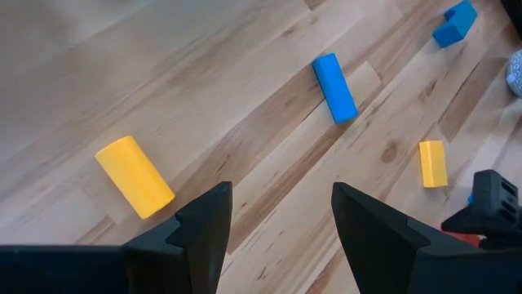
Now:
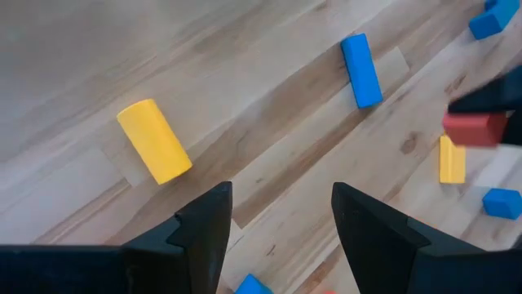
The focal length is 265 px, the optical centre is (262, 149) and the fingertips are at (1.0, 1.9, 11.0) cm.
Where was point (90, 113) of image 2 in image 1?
[69, 155]
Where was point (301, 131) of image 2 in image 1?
[281, 151]
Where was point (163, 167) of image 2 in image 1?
[145, 201]
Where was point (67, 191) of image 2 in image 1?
[49, 235]
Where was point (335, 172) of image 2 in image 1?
[319, 188]
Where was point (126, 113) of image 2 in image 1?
[105, 152]
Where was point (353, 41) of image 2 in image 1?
[324, 60]
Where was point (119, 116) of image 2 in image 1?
[98, 155]
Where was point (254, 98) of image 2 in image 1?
[231, 124]
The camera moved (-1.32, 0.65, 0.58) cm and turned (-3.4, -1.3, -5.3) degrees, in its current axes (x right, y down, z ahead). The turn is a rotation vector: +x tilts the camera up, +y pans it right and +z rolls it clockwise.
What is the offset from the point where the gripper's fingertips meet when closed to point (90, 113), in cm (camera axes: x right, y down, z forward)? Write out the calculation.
In image 1: (69, 155)
Lens distortion: small, but the point shifts too little to triangulate reliably
Depth by eye ≈ 20.2 cm
Right of the camera = (x - centre x) · depth / focal length = (90 - 262) · 20.2 / 265 = -13.1 cm
Down from the camera = (y - centre y) · depth / focal length = (113 - 149) · 20.2 / 265 = -2.7 cm
Offset = (right, down, depth) - fingertips = (-13.1, -2.7, 20.2) - (1.0, 1.9, 11.0) = (-14.1, -4.6, 9.2) cm
Between the fingers? no
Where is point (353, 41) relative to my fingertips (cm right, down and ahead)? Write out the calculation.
In image 1: (324, 60)
Lens distortion: small, but the point shifts too little to triangulate reliably
Depth by eye ≈ 27.7 cm
Right of the camera = (x - centre x) · depth / focal length = (353 - 262) · 27.7 / 265 = 9.5 cm
Down from the camera = (y - centre y) · depth / focal length = (41 - 149) · 27.7 / 265 = -11.3 cm
Offset = (right, down, depth) - fingertips = (9.5, -11.3, 27.7) - (1.0, 1.9, 11.0) = (8.5, -13.2, 16.7) cm
Between the fingers? no
